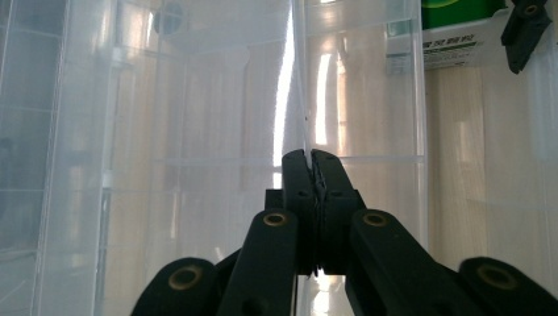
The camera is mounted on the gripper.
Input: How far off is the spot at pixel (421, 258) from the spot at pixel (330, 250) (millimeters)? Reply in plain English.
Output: It comes to 27 millimeters.
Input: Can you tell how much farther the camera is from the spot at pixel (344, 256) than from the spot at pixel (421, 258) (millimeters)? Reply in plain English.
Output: My estimate is 22 millimeters.
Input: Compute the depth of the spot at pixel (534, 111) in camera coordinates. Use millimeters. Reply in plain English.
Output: About 169 millimeters.
